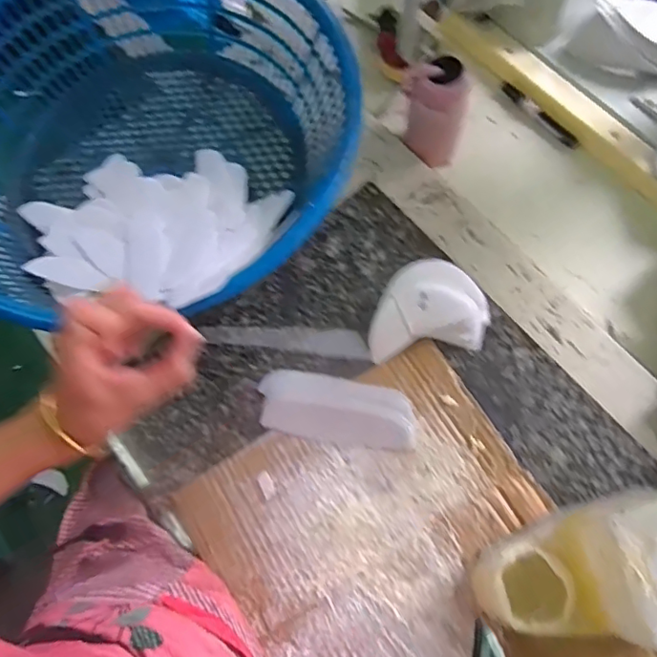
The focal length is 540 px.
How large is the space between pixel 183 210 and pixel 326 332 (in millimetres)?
236

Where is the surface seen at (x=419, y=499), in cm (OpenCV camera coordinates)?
(9.6, 18.0, 56.9)

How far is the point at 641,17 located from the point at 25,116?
3.016ft

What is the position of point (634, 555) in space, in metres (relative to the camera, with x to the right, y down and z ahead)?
(0.248, 0.184, 0.440)

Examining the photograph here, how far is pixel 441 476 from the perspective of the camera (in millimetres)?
575

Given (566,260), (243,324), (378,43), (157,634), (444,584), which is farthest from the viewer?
(378,43)

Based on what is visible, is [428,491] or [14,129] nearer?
[428,491]

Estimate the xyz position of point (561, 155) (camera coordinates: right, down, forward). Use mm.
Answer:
(325, -241, 755)

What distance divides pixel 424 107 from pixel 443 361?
31.6 cm

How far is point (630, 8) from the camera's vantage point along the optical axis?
2.744ft

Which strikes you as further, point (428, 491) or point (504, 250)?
point (504, 250)

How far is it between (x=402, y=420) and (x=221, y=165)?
1.383 ft

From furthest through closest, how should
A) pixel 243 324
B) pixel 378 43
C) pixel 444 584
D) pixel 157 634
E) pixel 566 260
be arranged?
pixel 378 43 → pixel 566 260 → pixel 243 324 → pixel 444 584 → pixel 157 634

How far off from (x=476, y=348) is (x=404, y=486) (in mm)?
174

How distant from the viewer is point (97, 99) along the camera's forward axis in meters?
0.78

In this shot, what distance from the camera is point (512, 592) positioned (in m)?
0.50

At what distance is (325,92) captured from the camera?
0.67 metres

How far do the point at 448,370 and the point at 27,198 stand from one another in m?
0.60

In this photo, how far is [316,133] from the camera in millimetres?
697

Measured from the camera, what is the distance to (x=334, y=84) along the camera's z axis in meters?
0.66

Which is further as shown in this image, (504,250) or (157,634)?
(504,250)

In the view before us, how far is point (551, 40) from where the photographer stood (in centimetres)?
77.5

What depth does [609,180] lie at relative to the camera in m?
0.73
